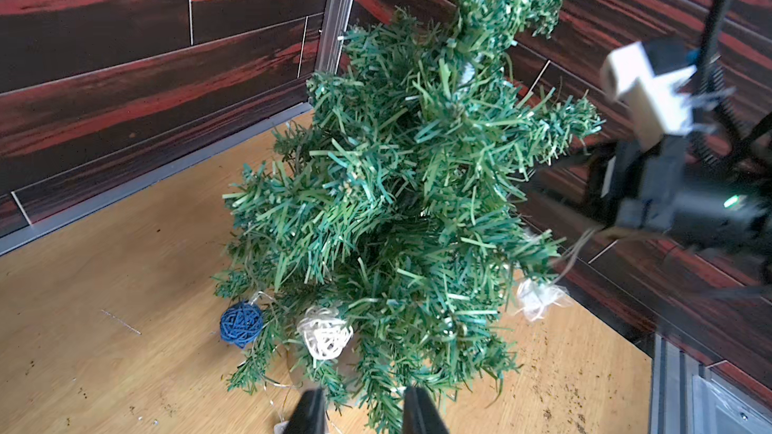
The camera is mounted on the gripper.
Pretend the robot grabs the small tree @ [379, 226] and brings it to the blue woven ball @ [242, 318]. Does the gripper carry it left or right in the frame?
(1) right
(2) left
2
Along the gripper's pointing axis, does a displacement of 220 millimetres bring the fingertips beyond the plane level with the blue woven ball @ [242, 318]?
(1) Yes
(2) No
1
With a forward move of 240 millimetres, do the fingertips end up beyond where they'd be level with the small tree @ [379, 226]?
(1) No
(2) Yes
2
